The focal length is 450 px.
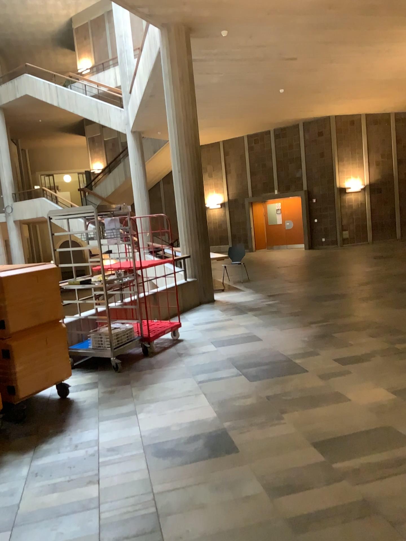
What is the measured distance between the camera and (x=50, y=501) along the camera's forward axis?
259 centimetres

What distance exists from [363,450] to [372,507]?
54 cm

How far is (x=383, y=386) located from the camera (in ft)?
12.2

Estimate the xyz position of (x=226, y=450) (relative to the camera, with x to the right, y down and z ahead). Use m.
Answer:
(0.15, 1.19, 2.96)

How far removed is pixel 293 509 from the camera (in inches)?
91.0

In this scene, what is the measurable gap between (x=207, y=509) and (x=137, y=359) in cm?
270

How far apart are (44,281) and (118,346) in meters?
1.38

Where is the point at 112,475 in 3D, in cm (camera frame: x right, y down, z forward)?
(-57, 127, 277)

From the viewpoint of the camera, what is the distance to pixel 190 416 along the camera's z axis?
3518 millimetres

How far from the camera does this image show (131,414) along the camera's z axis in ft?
12.0

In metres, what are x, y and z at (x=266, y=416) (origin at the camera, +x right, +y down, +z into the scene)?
(0.47, 1.11, 3.40)

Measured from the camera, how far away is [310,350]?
15.6 ft

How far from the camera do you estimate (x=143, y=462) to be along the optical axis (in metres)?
2.89

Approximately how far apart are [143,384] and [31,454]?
131cm

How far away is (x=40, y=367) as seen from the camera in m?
3.87

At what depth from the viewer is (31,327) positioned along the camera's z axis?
3.80 m
